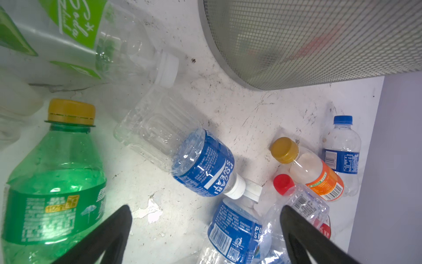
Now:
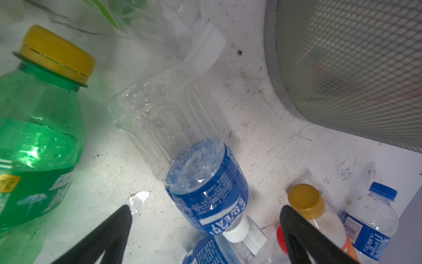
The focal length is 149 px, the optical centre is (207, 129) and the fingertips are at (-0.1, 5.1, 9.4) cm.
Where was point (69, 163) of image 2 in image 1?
[102, 180]
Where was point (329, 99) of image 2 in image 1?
[267, 69]
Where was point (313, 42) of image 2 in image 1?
[239, 36]
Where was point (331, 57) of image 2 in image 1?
[254, 42]
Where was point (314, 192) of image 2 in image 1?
[287, 140]
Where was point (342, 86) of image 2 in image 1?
[273, 56]
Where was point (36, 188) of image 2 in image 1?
[89, 201]
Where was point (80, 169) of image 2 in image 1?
[105, 191]
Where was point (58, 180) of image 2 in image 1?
[99, 193]
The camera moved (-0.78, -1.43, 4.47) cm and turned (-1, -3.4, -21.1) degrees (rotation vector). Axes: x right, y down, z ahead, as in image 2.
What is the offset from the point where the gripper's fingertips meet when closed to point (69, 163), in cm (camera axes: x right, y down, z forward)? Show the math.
In image 1: (102, 180)
Lens distortion: small
Without the rotation = (102, 180) rotated by (1, 3.4, 21.1) degrees = (105, 137)
Disparity in x = 105 − 69 = 36 px
Pixels from centre = 105 − 207 = -102 px
Depth = (focal length × move right − pixels from centre × move ahead) ÷ disparity = (149 × (-0.78) − (-102) × 4.47) ÷ 36 = (-116.22 − (-455.94)) ÷ 36 = 339.72 ÷ 36 = 9.4 cm
Right of the camera ≈ -8.8 cm
Down from the camera ≈ 2.0 cm
From the fingertips = (right, down, depth) − fingertips = (-8.8, 2.0, 9.4) − (-0.1, 5.1, 9.4) = (-8.7, -3.1, 0.0) cm
Between the fingers? no
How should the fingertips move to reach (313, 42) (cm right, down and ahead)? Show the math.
In image 1: (239, 36)
Lens distortion: small, but non-square pixels can throw off triangulation
Depth ≈ 11.6 cm
Right of the camera ≈ 8.3 cm
Down from the camera ≈ -6.4 cm
From the fingertips = (right, down, depth) − fingertips = (8.3, -6.4, 11.6) − (-0.1, 5.1, 9.4) = (8.4, -11.5, 2.2) cm
Between the fingers? no
